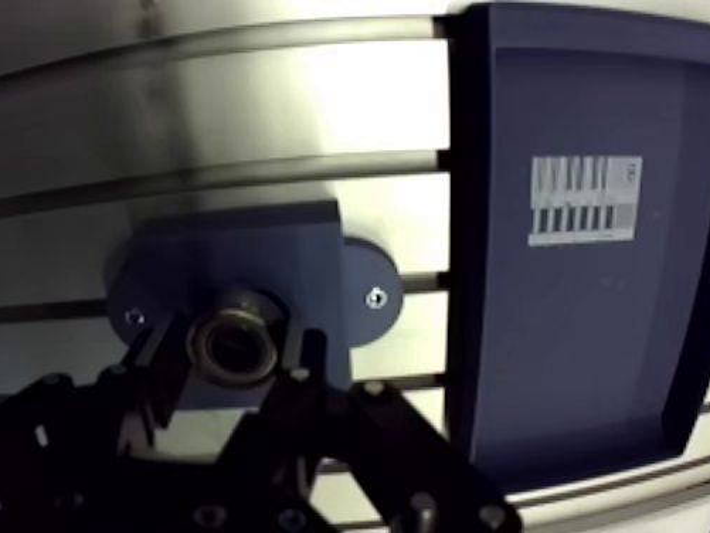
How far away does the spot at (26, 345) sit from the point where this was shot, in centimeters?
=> 21.7 cm, roughly.
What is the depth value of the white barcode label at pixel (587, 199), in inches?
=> Depth: 7.9 in.
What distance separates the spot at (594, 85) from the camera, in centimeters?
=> I'd say 18.3 cm.
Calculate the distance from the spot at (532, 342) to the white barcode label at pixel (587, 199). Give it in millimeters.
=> Best guess: 67 mm.
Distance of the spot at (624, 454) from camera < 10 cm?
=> no
